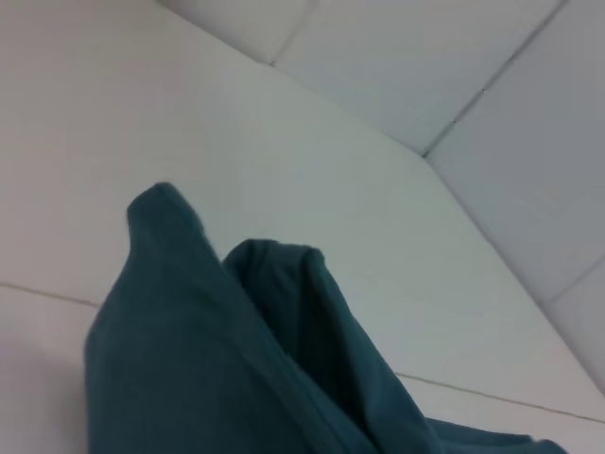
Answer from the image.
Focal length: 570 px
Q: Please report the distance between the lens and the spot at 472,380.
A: 55.2cm
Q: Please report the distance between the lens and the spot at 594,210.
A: 86.8cm
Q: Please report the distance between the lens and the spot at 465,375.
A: 55.0cm
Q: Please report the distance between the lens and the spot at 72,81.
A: 48.5cm
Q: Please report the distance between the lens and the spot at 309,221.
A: 58.2cm
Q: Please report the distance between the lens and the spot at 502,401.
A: 56.1cm
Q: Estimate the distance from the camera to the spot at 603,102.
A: 90.0cm
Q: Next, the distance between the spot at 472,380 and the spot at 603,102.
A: 57.7cm
